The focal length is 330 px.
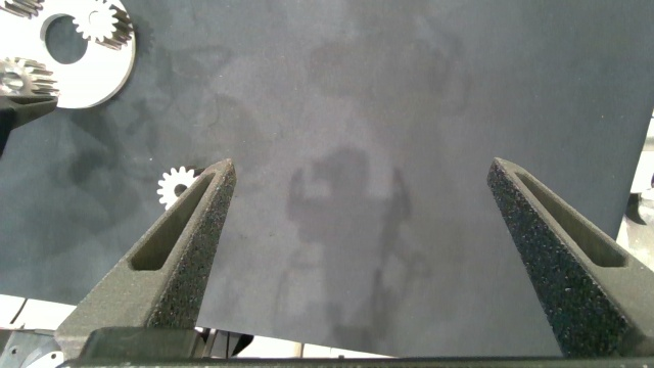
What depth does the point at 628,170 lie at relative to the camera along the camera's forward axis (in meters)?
0.361

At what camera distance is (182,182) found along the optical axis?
33.4cm

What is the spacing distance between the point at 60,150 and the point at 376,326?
0.405 meters

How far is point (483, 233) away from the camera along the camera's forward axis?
1.215 feet

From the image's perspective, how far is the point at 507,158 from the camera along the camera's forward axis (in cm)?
36.0

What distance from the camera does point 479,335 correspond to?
0.385 metres

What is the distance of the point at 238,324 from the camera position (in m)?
0.385

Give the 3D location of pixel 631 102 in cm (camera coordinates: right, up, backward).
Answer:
(32.0, 8.8, -35.2)

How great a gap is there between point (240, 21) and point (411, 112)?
20.3 centimetres

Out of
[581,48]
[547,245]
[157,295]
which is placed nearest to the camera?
[157,295]

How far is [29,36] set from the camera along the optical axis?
33.9 centimetres

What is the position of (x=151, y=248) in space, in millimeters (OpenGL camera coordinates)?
(-46, -17, -85)

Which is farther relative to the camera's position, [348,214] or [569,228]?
[348,214]

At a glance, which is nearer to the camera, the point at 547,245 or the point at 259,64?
the point at 547,245

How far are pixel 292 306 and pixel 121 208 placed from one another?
0.223 meters

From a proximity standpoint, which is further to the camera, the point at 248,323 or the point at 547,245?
the point at 248,323

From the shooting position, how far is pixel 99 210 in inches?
14.54

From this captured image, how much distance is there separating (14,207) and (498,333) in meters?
0.569

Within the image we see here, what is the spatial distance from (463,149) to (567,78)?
0.132m

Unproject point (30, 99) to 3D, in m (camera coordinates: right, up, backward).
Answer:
(-0.264, 0.075, -0.289)

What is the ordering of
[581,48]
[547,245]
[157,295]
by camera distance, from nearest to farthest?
[157,295] < [547,245] < [581,48]

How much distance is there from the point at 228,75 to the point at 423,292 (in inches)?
12.73

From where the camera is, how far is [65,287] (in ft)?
1.246
